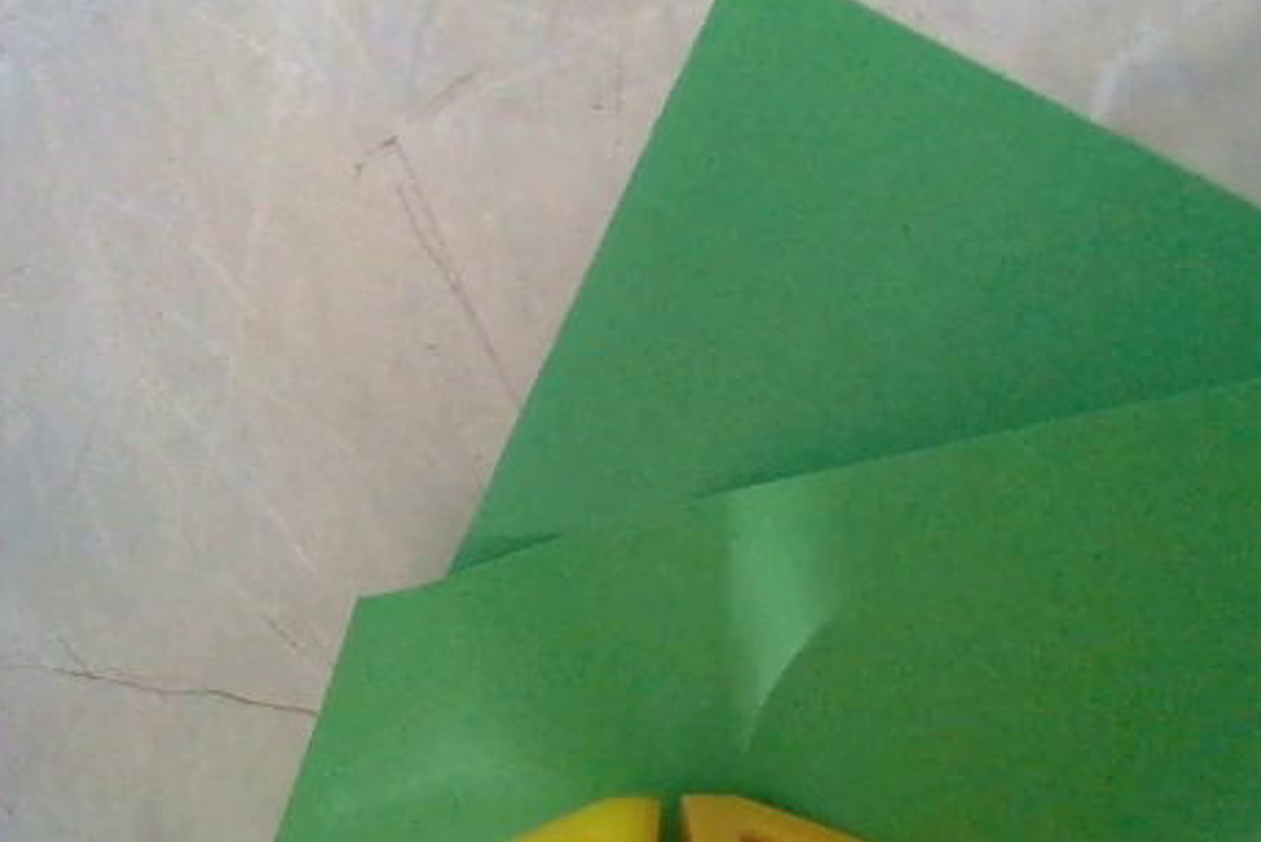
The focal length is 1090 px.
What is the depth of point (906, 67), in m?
0.072
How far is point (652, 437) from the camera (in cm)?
8.7
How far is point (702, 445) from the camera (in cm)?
8.5
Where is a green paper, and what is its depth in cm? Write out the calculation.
Pixel: (870, 252)
Opposite edges: (865, 8), (964, 435)
Span in the image = √((964 − 865)² + (435 − 8)²) = 438 px
Actual span ≈ 3.0 cm
Distance from the camera = focal length × actual span ÷ span in the image = 1090 × 3.0 ÷ 438 = 7.5 cm
